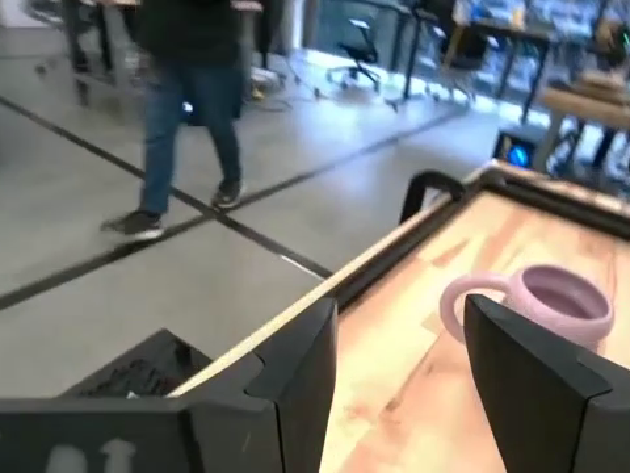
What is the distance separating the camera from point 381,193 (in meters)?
2.680

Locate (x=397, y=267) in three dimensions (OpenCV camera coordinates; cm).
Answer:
(10.4, 3.9, 52.8)

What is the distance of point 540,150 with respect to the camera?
1902mm

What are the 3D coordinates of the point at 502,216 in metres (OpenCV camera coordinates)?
(0.312, -0.034, 0.681)

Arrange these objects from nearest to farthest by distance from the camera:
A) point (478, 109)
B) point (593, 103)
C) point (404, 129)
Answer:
point (593, 103)
point (404, 129)
point (478, 109)

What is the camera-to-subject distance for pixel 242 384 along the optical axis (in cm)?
6.3

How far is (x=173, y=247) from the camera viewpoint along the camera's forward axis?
198.7 cm

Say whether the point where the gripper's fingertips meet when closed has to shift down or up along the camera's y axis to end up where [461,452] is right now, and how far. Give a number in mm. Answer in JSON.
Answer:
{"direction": "down", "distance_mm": 148}

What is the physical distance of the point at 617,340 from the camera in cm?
44.0

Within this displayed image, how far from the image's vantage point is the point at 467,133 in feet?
13.163

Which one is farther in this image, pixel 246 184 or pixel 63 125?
pixel 63 125

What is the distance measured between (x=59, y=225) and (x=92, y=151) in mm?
871

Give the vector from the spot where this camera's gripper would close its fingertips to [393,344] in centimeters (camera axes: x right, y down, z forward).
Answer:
(5.6, 8.6, 30.5)

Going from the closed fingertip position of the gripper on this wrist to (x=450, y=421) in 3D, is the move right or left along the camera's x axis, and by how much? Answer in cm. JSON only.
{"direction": "right", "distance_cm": 9.2}

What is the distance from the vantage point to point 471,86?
438.4 cm

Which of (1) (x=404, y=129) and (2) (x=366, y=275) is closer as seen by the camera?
(2) (x=366, y=275)

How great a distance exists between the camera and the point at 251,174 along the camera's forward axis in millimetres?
2736

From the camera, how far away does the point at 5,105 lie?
321.1cm

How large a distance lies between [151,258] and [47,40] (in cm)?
373.4

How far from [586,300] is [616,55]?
121.48 inches

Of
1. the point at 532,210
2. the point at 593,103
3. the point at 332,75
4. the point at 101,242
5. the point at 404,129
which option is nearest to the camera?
the point at 532,210

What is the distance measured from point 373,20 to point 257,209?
3.492 meters

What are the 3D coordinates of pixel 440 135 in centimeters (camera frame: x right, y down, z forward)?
(115.9, -92.6, 383.0)

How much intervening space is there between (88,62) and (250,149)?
139.5 centimetres

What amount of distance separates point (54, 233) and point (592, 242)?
82.50 inches

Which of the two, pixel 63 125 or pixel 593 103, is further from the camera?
pixel 63 125

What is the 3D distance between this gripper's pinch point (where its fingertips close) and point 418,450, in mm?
262
